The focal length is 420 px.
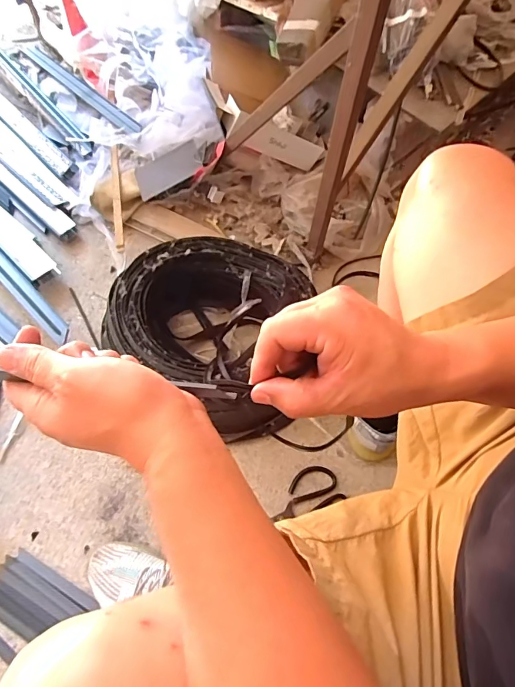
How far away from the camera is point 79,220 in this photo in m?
1.028

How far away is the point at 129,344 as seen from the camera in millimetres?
774

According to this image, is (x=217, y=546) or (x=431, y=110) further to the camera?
(x=431, y=110)

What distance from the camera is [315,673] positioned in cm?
22.8

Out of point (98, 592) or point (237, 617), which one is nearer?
point (237, 617)

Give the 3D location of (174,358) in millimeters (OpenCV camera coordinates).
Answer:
(-149, 27, 759)

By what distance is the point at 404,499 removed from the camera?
45.1 centimetres

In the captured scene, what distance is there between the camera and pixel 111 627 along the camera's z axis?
10.33 inches

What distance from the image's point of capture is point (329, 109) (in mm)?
1108

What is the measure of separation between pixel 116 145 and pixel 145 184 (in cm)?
14.2

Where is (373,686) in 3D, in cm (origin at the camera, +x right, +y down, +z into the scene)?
(6.7, 19.9, 24.5)

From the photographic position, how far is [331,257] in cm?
100.4

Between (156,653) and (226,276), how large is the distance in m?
0.716

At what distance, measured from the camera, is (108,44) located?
115.3cm

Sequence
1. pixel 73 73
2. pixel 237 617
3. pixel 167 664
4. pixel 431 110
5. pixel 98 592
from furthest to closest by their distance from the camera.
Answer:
pixel 73 73 → pixel 431 110 → pixel 98 592 → pixel 167 664 → pixel 237 617

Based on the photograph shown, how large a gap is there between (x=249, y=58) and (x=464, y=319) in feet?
3.628

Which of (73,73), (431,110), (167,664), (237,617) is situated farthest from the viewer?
(73,73)

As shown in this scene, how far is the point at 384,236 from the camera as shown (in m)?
1.030

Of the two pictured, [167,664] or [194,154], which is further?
[194,154]

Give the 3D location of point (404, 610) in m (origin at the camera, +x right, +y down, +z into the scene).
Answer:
(0.122, 0.221, 0.350)

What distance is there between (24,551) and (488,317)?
810 mm

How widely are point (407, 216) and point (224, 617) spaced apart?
446 millimetres

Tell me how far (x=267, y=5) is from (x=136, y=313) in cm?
88.3
